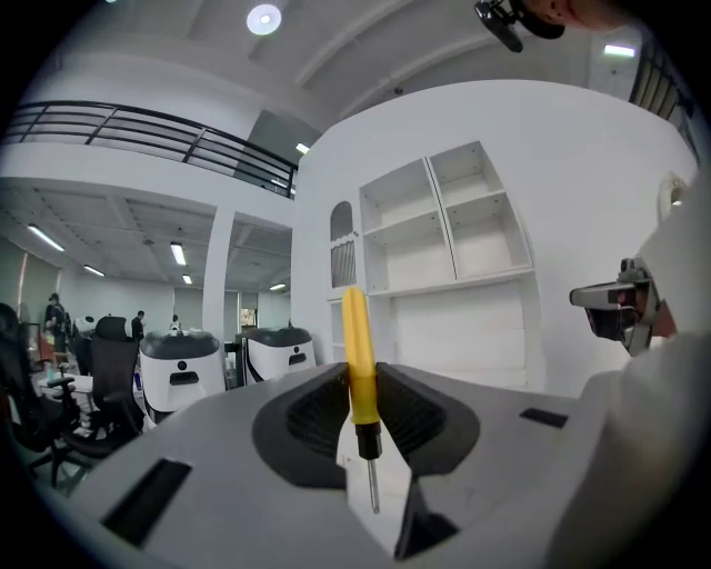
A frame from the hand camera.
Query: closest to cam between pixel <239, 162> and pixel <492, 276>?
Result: pixel <492, 276>
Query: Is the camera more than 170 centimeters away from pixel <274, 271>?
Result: Yes
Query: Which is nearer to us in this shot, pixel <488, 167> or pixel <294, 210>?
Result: pixel <488, 167>
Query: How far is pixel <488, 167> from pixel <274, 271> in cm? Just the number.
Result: 468.9
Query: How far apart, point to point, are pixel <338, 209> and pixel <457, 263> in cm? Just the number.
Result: 75.1
